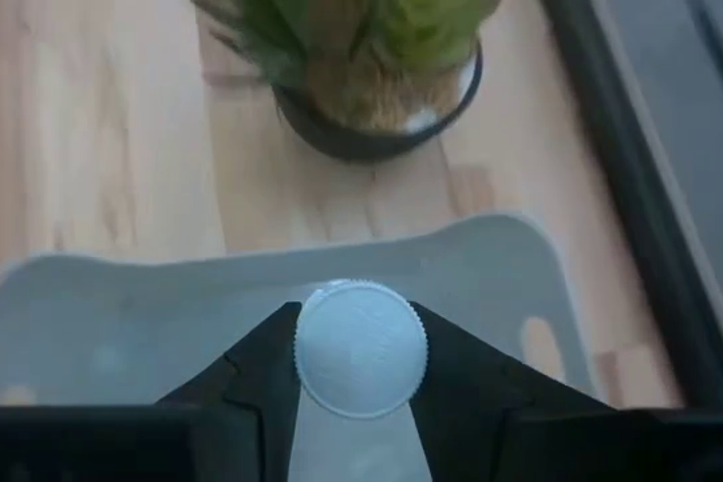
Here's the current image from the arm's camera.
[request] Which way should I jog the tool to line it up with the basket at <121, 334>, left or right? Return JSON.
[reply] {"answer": "left"}
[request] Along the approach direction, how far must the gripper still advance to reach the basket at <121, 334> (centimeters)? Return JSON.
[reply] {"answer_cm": 8.1}
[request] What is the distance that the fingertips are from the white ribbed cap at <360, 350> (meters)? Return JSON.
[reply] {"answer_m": 0.028}
